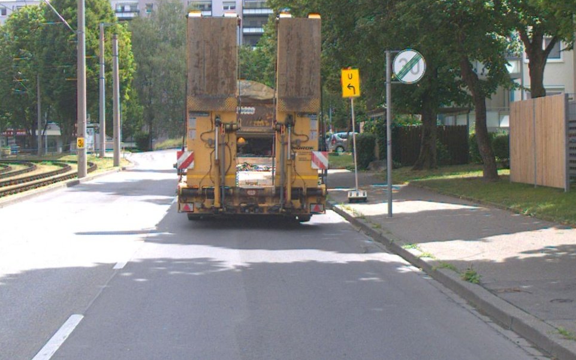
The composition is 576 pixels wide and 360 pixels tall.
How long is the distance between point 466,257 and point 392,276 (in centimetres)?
136

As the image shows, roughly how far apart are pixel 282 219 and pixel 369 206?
2645mm

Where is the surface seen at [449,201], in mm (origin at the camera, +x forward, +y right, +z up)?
(21043, 3471, -442)

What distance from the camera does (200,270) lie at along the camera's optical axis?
1135cm

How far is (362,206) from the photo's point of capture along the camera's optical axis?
20740 millimetres

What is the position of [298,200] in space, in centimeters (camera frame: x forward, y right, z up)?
(1625, 16, -32)

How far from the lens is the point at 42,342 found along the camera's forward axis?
24.1 feet

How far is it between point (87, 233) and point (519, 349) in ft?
32.9

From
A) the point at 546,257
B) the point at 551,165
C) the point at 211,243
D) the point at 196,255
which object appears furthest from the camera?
the point at 551,165

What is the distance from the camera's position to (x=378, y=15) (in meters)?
24.4

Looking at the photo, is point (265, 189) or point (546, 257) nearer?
point (546, 257)

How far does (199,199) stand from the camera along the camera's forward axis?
16.0 metres

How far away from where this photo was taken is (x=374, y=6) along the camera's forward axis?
25198mm

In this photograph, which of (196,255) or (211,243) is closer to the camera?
(196,255)

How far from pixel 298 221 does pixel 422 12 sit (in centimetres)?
1007

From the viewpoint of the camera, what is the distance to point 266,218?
62.6ft

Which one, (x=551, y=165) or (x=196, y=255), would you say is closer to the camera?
(x=196, y=255)

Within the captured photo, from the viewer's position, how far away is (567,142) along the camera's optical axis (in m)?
23.1

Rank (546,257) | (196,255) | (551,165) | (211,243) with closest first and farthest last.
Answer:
(546,257) → (196,255) → (211,243) → (551,165)

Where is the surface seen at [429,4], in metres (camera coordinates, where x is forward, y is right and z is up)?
(22.90, 3.35, 3.96)

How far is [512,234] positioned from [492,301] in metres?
5.38

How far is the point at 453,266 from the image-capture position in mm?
11224

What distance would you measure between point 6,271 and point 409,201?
484 inches
